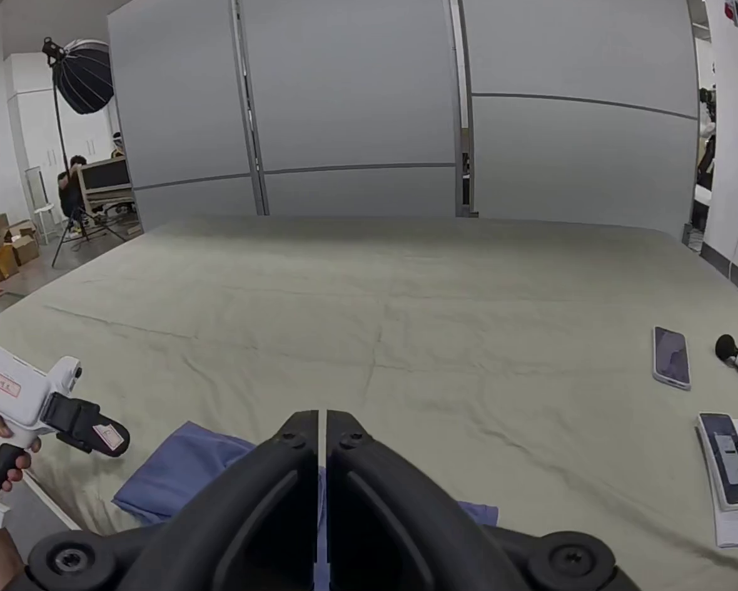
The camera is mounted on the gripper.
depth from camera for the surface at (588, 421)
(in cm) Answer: 40.8 centimeters.
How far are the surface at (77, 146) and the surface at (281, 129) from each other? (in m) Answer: 5.681 meters.
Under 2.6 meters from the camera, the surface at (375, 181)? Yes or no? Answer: Yes.
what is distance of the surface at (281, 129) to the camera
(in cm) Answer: 154.9 centimeters.
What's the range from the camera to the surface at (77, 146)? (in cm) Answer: 438.5 centimeters.
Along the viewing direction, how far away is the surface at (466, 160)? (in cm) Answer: 146.0 centimeters.
